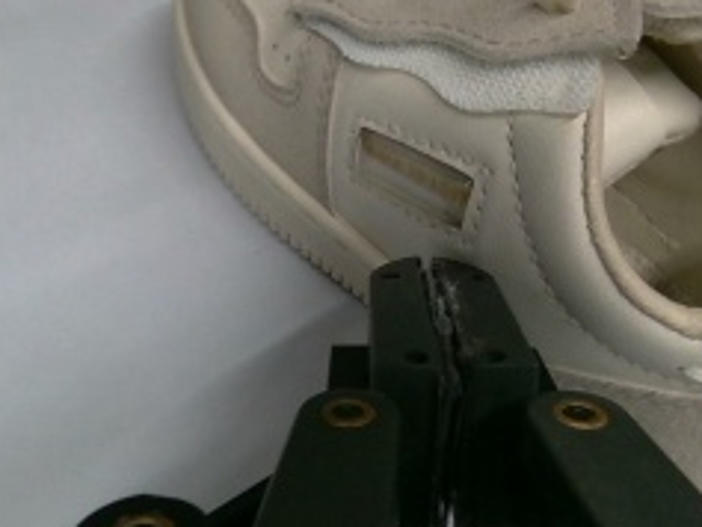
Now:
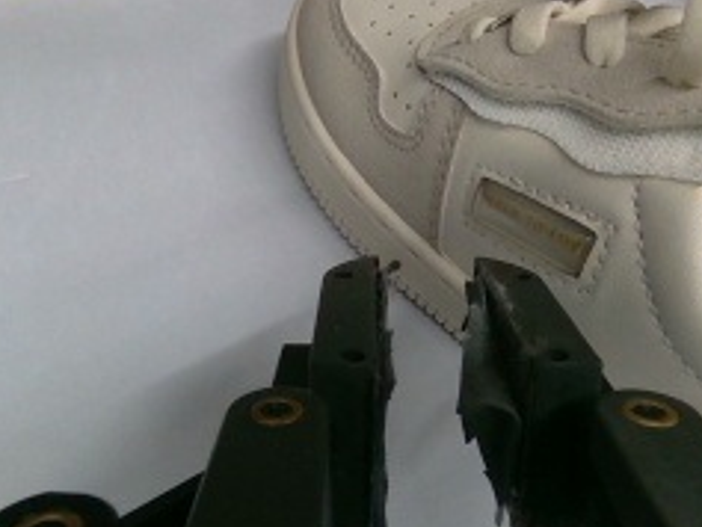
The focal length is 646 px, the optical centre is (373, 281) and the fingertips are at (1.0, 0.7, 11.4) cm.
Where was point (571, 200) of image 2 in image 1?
[448, 145]
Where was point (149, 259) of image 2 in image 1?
[43, 249]
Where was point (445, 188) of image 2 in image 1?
[328, 142]
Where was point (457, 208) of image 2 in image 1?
[342, 164]
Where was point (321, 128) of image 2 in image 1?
[209, 90]
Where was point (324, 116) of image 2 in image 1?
[211, 78]
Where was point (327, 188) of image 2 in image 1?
[223, 154]
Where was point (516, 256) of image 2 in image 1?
[402, 210]
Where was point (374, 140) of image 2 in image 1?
[258, 97]
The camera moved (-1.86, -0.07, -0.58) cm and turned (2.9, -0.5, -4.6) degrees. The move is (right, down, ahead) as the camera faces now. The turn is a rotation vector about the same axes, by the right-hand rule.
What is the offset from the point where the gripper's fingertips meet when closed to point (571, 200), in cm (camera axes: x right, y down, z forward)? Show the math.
In image 1: (448, 145)
Lens distortion: small
With the camera's turn undone = (448, 145) rotated by (-2.9, 0.5, 4.6) degrees = (462, 185)
Disparity in x = 462 − 571 = -109 px
Pixels from centre = 462 − 373 = 89 px
Depth = (focal length × move right − pixels from centre × move ahead) ÷ disparity = (646 × (-1.86) − 89 × (-0.58)) ÷ (-109) = (-1201.56 − (-51.62)) ÷ (-109) = -1149.94 ÷ (-109) = 10.5 cm
Right of the camera = (x − centre x) × depth ÷ focal length = (571 − 373) × 10.5 ÷ 646 = 3.2 cm
Down from the camera = (y − centre y) × depth ÷ focal length = (200 − 281) × 10.5 ÷ 646 = -1.3 cm
Offset = (right, down, depth) − fingertips = (3.2, -1.3, 10.5) − (1.0, 0.7, 11.4) = (2.2, -2.0, -0.9) cm
Between the fingers? no
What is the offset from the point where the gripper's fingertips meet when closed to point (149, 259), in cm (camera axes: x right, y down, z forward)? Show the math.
In image 1: (43, 249)
Lens distortion: small
With the camera's turn undone = (43, 249) rotated by (-2.9, 0.5, 4.6) degrees = (53, 256)
Disparity in x = 53 − 149 = -96 px
Pixels from centre = 53 − 373 = -320 px
Depth = (focal length × move right − pixels from centre × move ahead) ÷ disparity = (646 × (-1.86) − (-320) × (-0.58)) ÷ (-96) = (-1201.56 − 185.6) ÷ (-96) = -1387.16 ÷ (-96) = 14.4 cm
Right of the camera = (x − centre x) × depth ÷ focal length = (149 − 373) × 14.4 ÷ 646 = -5.0 cm
Down from the camera = (y − centre y) × depth ÷ focal length = (259 − 281) × 14.4 ÷ 646 = -0.5 cm
Offset = (right, down, depth) − fingertips = (-5.0, -0.5, 14.4) − (1.0, 0.7, 11.4) = (-6.0, -1.2, 3.0) cm
Between the fingers? no
